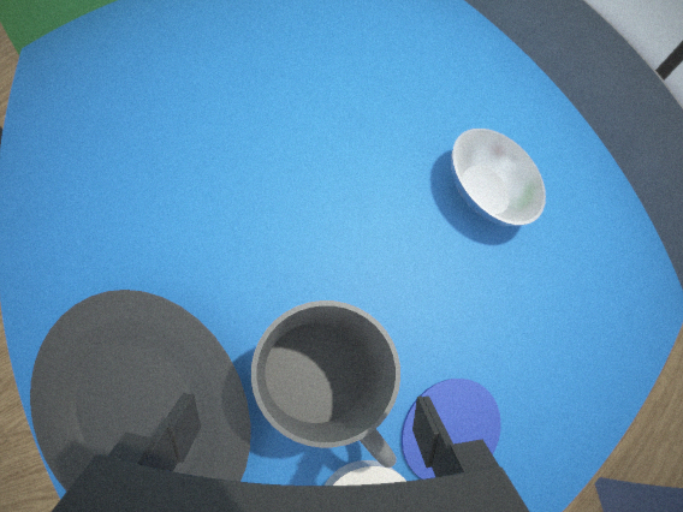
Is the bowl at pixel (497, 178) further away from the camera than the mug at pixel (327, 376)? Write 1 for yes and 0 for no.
1

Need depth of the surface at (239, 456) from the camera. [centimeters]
Looks like 19.5 centimeters.

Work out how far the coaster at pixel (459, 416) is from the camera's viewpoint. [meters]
It's about 0.242 meters away.

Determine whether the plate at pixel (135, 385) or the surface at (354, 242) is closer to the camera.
The plate at pixel (135, 385).

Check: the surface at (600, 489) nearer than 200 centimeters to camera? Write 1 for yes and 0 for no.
1

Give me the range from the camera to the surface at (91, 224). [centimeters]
The surface at (91, 224) sits about 24.8 centimeters away.

